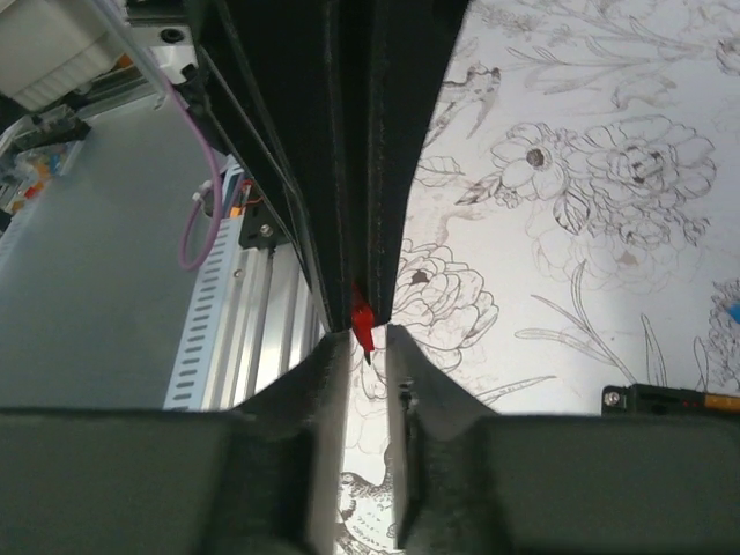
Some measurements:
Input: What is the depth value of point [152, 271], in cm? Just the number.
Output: 49.5
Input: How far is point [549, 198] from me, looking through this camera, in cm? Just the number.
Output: 37.8
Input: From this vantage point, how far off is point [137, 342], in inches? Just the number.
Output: 17.5
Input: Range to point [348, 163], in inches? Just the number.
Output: 3.8
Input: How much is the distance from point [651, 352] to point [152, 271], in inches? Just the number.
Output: 18.6
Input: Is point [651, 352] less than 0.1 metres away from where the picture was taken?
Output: no
